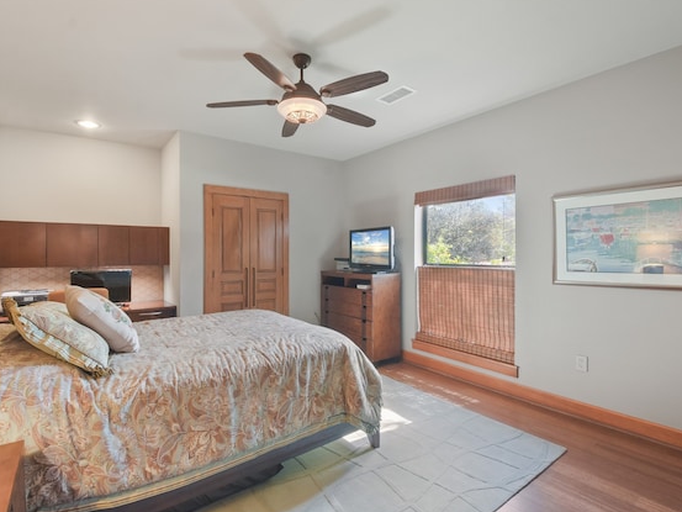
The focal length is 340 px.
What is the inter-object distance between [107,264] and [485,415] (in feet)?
13.7

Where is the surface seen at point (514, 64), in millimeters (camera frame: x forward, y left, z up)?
(2574, -1289, 1421)

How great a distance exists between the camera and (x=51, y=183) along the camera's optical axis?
3.82 meters

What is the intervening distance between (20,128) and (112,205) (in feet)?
3.73

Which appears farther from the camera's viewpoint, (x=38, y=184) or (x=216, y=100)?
(x=38, y=184)

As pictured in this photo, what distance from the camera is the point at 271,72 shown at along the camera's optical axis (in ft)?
6.69

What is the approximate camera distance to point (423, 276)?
416 cm

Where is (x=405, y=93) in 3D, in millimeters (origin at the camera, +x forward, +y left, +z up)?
(2991, -554, 1415)

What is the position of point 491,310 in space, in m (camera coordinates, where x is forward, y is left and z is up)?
(3.47, -1.50, -0.54)

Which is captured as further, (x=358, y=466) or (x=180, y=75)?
(x=180, y=75)

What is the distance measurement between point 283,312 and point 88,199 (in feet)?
8.92

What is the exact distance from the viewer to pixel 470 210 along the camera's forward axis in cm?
380

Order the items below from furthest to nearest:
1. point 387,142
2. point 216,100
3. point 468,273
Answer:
point 387,142 > point 468,273 > point 216,100

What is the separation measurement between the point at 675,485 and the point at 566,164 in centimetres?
227

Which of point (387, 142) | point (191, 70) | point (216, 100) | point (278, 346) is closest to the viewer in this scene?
point (278, 346)

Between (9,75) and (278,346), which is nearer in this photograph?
(278,346)

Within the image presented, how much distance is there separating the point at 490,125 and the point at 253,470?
3.50m

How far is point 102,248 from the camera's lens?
3.83 meters

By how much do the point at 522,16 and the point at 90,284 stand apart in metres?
4.62

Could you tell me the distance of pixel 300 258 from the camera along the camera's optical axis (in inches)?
190

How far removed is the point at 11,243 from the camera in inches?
133

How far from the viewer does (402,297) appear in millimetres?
4382

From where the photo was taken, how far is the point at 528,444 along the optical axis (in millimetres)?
2433
